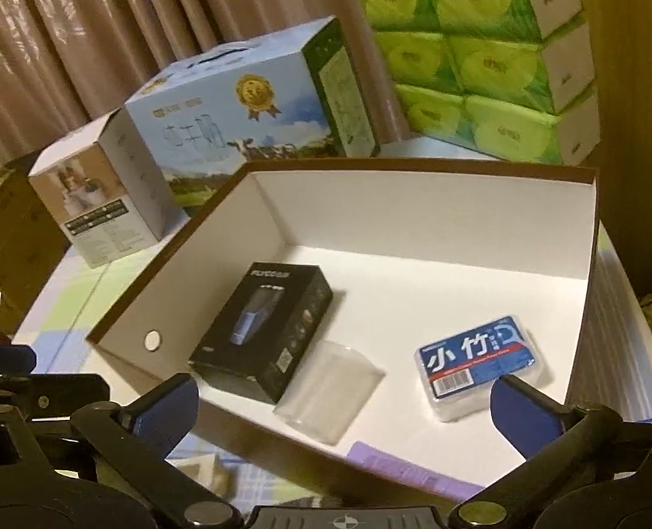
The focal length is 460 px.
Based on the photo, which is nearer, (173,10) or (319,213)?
(319,213)

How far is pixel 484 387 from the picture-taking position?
0.299 meters

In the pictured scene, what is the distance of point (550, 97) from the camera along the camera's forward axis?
1.312 feet

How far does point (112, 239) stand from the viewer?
63.9 centimetres

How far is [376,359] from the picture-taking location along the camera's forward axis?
0.385 metres

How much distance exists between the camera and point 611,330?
321 millimetres

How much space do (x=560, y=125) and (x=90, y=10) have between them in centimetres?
148.4

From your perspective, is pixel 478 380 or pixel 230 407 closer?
pixel 478 380

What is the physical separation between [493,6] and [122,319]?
0.439 metres

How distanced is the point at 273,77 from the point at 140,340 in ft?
0.982

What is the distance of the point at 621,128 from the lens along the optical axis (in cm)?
57.5

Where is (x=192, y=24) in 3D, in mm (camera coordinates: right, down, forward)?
(-414, -735, 1257)

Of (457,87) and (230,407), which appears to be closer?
(230,407)

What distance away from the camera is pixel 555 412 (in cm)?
9.3

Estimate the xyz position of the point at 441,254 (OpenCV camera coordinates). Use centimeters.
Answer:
(10.8, -1.0, 43.0)

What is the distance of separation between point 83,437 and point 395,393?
303mm

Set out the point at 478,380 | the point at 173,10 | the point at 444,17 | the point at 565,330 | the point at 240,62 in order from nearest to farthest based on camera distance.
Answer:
the point at 478,380 < the point at 565,330 < the point at 444,17 < the point at 240,62 < the point at 173,10

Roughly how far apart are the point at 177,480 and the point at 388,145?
2.063 feet

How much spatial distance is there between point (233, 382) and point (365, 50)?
1016 mm

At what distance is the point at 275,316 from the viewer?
0.396m

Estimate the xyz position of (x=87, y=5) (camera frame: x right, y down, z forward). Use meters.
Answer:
(-0.795, -0.853, 1.225)

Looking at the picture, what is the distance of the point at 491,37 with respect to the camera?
0.407 m

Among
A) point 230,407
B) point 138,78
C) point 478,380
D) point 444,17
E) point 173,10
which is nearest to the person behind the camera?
point 478,380
